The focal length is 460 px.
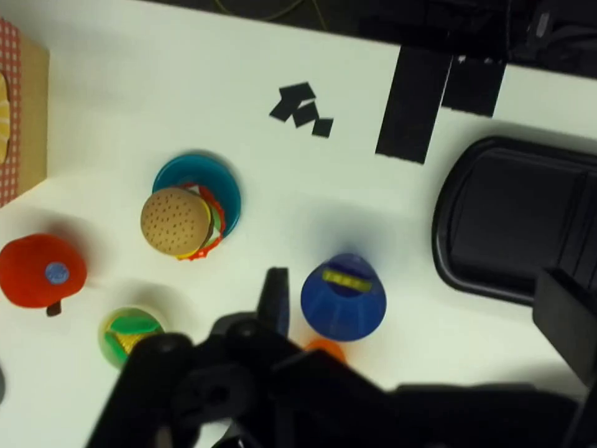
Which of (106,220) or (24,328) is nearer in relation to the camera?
(106,220)

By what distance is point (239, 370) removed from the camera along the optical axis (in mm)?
109

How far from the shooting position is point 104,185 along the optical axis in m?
0.521

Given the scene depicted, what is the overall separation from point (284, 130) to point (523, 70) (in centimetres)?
23.8

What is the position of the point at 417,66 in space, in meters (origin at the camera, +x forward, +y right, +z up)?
(0.439, 0.116, 0.153)

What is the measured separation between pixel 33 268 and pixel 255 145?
0.847 feet

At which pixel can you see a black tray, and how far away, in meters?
[505,230], 0.445 meters

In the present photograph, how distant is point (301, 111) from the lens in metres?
0.467

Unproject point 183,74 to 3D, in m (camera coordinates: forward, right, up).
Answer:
(0.483, -0.120, 0.156)

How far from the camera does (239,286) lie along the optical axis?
0.511 meters

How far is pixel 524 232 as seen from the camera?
44.2 cm

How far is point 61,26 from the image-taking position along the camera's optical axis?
499mm

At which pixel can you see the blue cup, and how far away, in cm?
[344,313], 42.9 cm

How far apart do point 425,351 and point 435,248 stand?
0.119m

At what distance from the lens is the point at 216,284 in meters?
0.516

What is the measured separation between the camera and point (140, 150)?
19.92 inches

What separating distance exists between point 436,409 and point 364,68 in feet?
1.356

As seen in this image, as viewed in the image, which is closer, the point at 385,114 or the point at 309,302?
the point at 309,302

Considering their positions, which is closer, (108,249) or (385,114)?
(385,114)
